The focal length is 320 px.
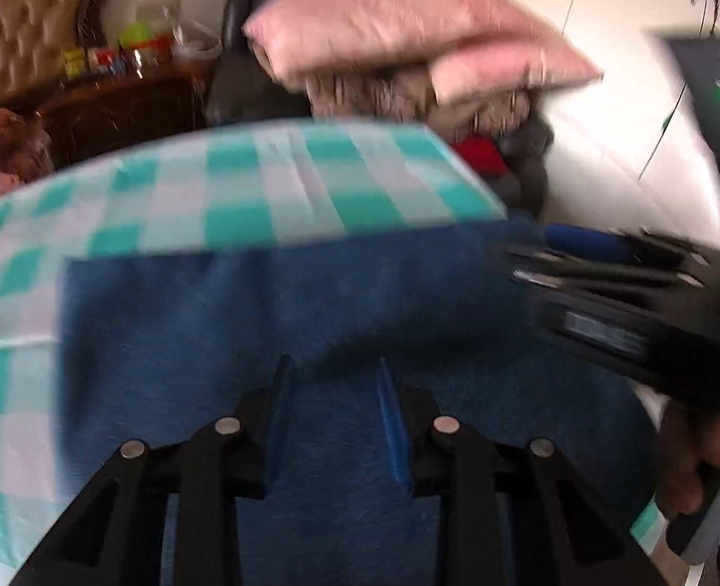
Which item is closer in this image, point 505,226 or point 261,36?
point 505,226

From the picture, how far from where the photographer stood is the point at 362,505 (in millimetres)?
113

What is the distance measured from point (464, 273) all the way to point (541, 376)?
7.2 cm

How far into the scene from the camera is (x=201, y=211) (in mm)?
249

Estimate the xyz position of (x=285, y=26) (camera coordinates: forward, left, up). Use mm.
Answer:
(435, 129, 490)

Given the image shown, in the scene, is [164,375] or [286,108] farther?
[286,108]

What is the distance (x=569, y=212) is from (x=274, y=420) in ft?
3.199

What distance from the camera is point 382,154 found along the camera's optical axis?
0.349 meters

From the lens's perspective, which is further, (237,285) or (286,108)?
(286,108)

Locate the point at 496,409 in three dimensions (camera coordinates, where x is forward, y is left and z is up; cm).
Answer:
(14.1, -6.7, -5.6)

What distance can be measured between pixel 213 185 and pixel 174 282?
16.7cm

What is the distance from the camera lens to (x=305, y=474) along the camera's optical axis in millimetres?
118

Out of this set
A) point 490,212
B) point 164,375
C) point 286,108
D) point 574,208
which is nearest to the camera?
point 164,375

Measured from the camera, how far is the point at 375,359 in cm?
14.5

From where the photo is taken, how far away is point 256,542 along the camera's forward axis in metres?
0.096

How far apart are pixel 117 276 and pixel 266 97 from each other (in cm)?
48.6

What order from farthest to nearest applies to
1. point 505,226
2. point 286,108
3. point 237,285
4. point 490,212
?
point 286,108
point 490,212
point 505,226
point 237,285

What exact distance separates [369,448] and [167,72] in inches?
38.88

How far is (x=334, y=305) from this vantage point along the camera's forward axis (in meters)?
0.153

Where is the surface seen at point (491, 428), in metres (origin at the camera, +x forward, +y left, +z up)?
(0.135, -0.063, -0.064)

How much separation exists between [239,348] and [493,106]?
0.752m

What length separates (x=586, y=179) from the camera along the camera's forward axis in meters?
0.694

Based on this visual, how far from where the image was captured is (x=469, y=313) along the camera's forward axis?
161 mm
